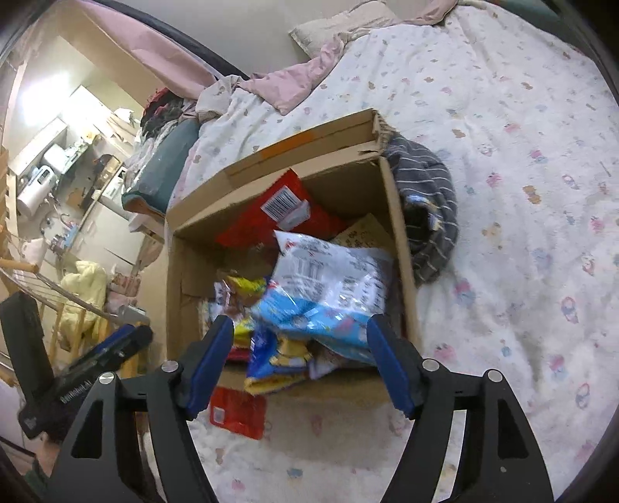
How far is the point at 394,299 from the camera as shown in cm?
18.8

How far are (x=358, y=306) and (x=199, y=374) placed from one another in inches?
4.96

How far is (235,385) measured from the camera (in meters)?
0.192

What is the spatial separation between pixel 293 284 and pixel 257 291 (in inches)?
3.01

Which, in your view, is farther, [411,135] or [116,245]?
[116,245]

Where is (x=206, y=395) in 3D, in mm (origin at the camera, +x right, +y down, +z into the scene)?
(-35, 52, 74)

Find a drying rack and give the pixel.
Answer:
(58, 294)

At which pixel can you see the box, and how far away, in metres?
(176, 286), 0.287 metres

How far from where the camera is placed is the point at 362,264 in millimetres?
186

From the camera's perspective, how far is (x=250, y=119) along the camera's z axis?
0.629m

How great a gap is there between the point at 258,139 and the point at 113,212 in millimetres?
2472

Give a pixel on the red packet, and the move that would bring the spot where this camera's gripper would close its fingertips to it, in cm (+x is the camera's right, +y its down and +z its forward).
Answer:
(239, 412), offset (-8.1, 16.8, 13.0)

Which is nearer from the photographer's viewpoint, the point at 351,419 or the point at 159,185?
the point at 351,419

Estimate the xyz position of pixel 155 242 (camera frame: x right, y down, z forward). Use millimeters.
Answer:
(-1513, -157, 2181)

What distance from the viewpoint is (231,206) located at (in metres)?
0.241

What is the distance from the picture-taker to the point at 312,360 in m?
0.192

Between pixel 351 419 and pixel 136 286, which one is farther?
pixel 136 286

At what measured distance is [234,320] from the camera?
0.252 meters

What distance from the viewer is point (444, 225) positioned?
19.8cm

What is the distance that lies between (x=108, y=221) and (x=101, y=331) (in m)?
1.355
